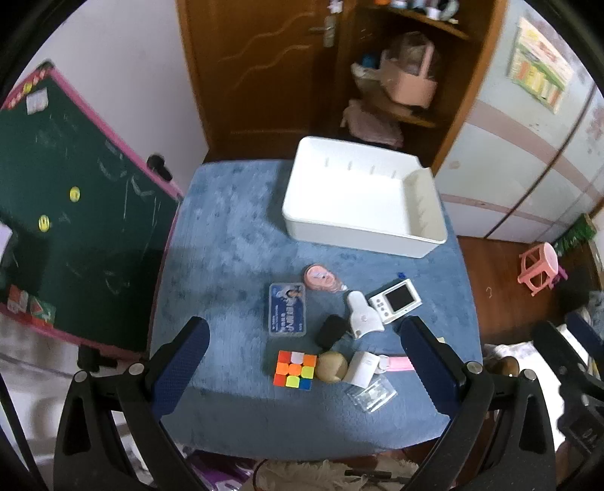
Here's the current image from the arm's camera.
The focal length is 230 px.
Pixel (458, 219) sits 43.2in from the camera.
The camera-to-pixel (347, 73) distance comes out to 37.3in.
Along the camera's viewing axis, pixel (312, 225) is 15.0in out.
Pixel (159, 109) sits 30.1in from the camera.
